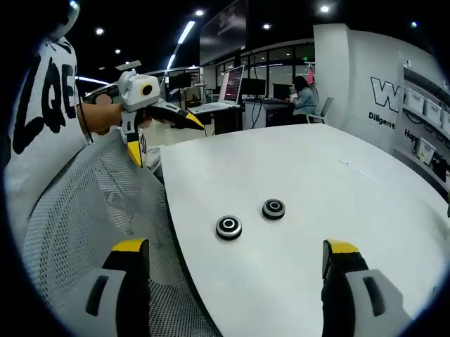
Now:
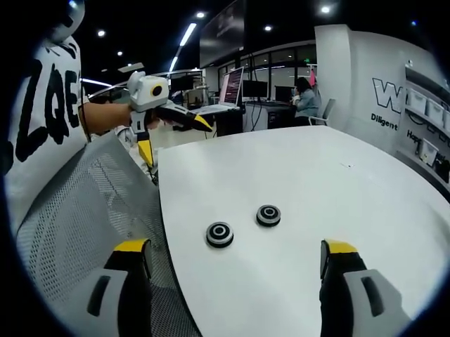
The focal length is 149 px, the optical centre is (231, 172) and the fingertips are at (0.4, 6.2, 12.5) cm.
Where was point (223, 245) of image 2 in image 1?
[232, 237]
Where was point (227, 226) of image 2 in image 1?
[236, 219]
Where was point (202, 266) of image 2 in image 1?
[213, 258]
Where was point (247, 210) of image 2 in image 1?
[252, 204]
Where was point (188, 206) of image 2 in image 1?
[195, 201]
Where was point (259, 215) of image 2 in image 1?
[265, 209]
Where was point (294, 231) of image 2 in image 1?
[297, 225]
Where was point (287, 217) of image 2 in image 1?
[290, 211]
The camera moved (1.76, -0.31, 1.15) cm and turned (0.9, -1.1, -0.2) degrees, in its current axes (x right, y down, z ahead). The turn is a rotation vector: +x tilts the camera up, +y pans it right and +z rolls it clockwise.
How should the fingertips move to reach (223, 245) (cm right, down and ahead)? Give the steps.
Match in image 1: (232, 237)
Lens distortion: small
With the camera's turn undone = (232, 237) rotated by (-0.9, 1.1, 0.2) degrees = (235, 240)
Disparity in x = 235 - 223 = 12 px
Pixels from centre = 235 - 231 = 4 px
Depth = (focal length × move right - pixels from centre × move ahead) / disparity = (149 × 1.76 - 4 × 1.15) / 12 = (262.24 - 4.6) / 12 = 257.64 / 12 = 21.5 cm
Right of the camera ≈ -1.2 cm
Down from the camera ≈ 11.5 cm
From the fingertips = (right, down, depth) - fingertips = (-1.2, 11.5, 21.5) - (0.4, 6.2, 12.5) = (-1.6, 5.3, 9.0) cm
Would closing now pinch that exact spot? no
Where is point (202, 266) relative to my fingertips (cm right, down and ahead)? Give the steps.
Match in image 1: (213, 258)
Lens distortion: too large to triangulate
Depth ≈ 18.1 cm
Right of the camera ≈ -4.2 cm
Down from the camera ≈ 13.5 cm
From the fingertips = (right, down, depth) - fingertips = (-4.2, 13.5, 18.1) - (0.4, 6.2, 12.5) = (-4.6, 7.3, 5.6) cm
Would closing now pinch that exact spot? no
